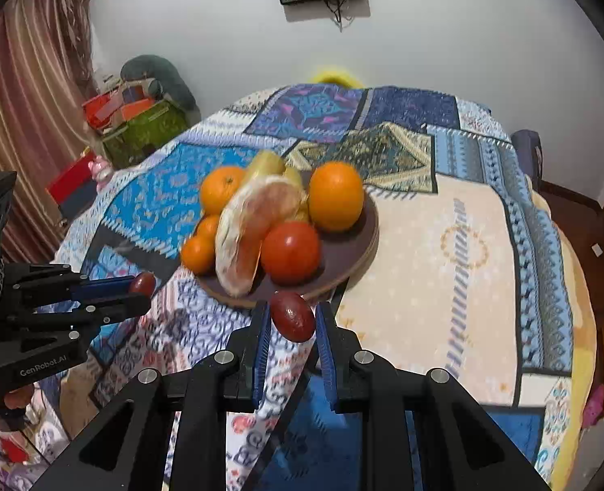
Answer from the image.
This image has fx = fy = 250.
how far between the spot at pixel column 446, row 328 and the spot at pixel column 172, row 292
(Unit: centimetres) 25
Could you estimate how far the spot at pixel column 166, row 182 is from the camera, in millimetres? 350
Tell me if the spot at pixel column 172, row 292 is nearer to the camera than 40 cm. Yep
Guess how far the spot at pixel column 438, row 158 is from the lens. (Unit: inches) 13
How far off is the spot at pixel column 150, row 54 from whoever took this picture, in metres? 1.05
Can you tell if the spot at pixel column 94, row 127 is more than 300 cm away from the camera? Nope
